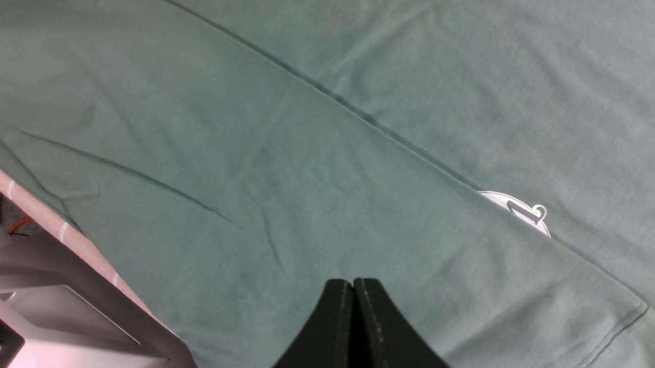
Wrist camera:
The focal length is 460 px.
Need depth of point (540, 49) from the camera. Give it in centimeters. The depth is 28.8 cm.
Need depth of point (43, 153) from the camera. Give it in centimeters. About 31.6 cm from the camera.
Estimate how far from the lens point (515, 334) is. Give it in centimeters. Point (515, 334) sits about 28.1 cm away.
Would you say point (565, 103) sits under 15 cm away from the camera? no
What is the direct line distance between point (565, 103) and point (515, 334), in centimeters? 14.4 cm
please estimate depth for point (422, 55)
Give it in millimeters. 294 mm.
